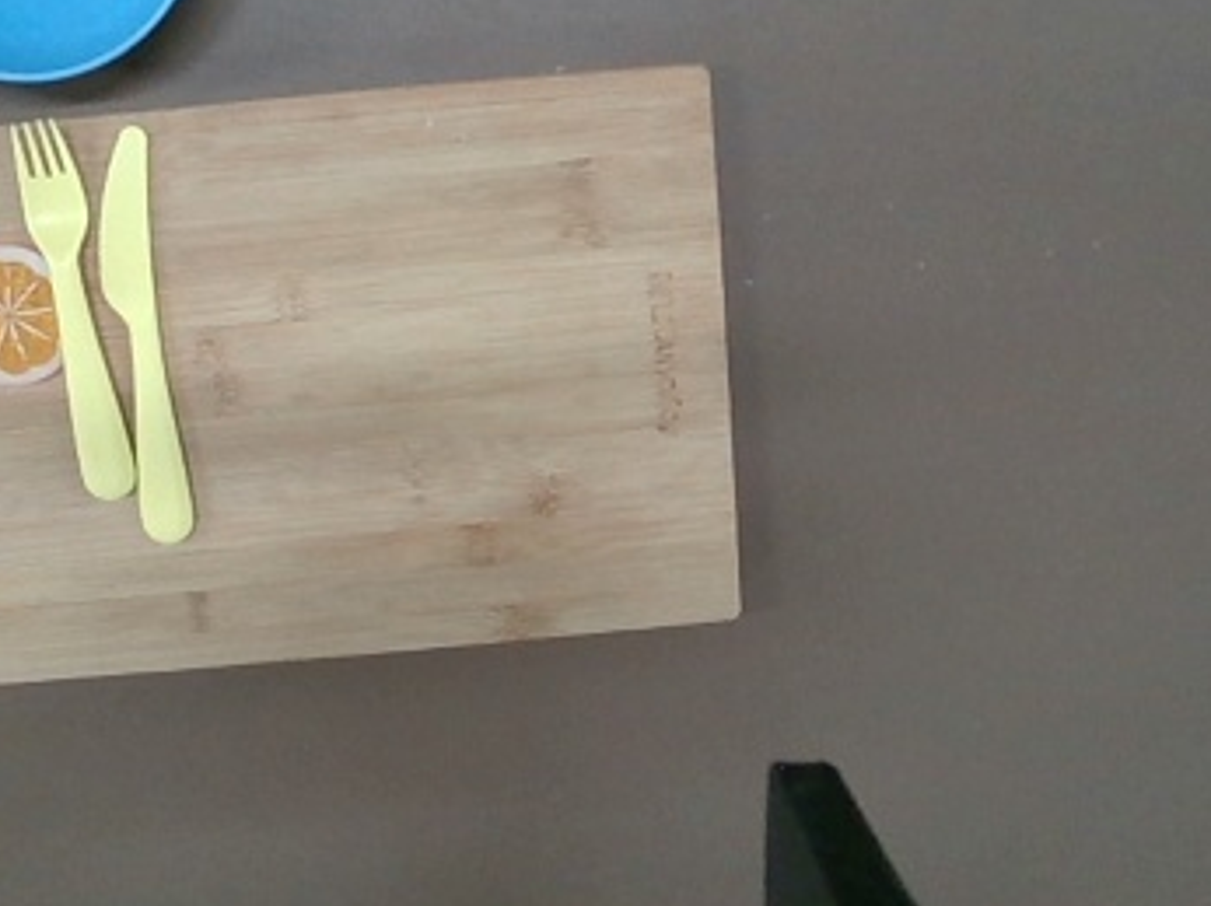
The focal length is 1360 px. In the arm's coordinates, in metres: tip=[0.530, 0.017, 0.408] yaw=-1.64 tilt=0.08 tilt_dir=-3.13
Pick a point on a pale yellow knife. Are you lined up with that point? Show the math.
Pale yellow knife: pixel (131, 274)
Where the gripper would land: (424, 265)
Error right in the image ~ -0.120 m
Error up in the image ~ 0.000 m
Image right, in the arm's axes = (cos(yaw), sin(yaw)) = (cos(-1.64), sin(-1.64)) = (-0.069, -0.998)
Image up, in the arm's axes = (-sin(yaw), cos(yaw)) = (0.998, -0.069)
Move = error right * image right + error up * image up = -0.120 * (-0.069, -0.998) + 0.000 * (0.998, -0.069) = (0.008, 0.120) m
New position = tip + move = (0.530, 0.017) + (0.008, 0.120) = (0.538, 0.137) m
Length of the move = sqrt(0.008**2 + 0.120**2) = 0.120 m
Lined up (within 0.02 m)? 0.120 >= 0.02, so no
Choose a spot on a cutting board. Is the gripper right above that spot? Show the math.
Cutting board: pixel (439, 299)
Where the gripper would land: (424, 265)
Error right in the image ~ 0.005 m
Error up in the image ~ -0.014 m
Image right, in the arm's axes = (cos(yaw), sin(yaw)) = (cos(-1.64), sin(-1.64)) = (-0.069, -0.998)
Image up, in the arm's axes = (-sin(yaw), cos(yaw)) = (0.998, -0.069)
Move = error right * image right + error up * image up = 0.005 * (-0.069, -0.998) + (-0.014) * (0.998, -0.069) = (-0.014, -0.004) m
New position = tip + move = (0.530, 0.017) + (-0.014, -0.004) = (0.516, 0.013) m
Length of the move = sqrt((-0.014)**2 + (-0.004)**2) = 0.015 m
Lined up (within 0.02 m)? 0.015 < 0.02, so yes
